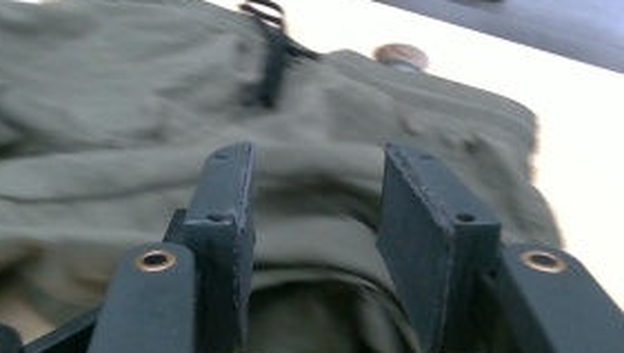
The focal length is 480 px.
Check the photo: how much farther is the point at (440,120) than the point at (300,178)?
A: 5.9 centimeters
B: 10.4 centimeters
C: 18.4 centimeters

B: 10.4 centimeters

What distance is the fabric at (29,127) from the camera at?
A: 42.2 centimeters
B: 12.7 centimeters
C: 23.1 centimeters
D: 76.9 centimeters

C: 23.1 centimeters

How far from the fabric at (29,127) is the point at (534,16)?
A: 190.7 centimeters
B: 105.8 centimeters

A: 190.7 centimeters

